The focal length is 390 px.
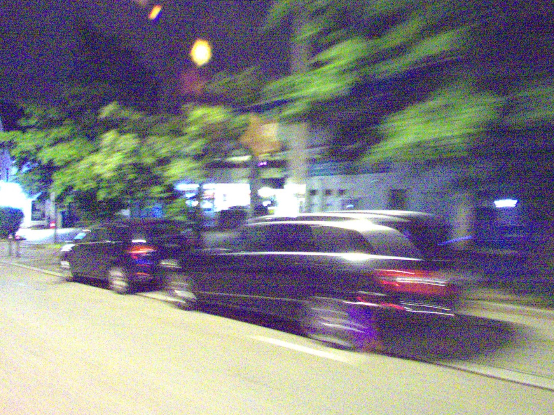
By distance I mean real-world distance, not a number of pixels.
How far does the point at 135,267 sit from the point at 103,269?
1.17 metres

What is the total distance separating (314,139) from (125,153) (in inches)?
337

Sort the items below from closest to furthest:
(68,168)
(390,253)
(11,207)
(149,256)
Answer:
(390,253)
(149,256)
(68,168)
(11,207)

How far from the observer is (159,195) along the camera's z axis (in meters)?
13.1

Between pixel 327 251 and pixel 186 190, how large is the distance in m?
8.03

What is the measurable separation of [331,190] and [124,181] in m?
13.5

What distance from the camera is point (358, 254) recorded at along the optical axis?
4.23 metres

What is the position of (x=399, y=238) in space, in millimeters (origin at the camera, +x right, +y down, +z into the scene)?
(1284, 322, 4114)

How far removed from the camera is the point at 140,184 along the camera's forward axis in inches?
477

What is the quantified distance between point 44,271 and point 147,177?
156 inches

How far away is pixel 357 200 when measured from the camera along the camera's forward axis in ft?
74.5

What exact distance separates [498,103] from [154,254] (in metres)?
6.07

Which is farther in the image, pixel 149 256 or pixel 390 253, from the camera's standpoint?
pixel 149 256

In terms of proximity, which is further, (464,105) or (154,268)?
(154,268)

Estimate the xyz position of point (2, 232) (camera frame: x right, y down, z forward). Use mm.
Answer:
(-19921, 1766, 27444)

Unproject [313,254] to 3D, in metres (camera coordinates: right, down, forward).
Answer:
(0.42, 0.53, 4.52)

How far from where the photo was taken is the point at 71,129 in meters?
14.2

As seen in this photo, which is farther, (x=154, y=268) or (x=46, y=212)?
(x=46, y=212)

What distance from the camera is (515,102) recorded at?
5266 mm

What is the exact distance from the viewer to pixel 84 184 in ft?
45.9

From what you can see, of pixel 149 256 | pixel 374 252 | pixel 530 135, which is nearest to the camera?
pixel 374 252

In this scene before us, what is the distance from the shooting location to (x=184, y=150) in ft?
34.5

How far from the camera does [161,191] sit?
40.3 ft
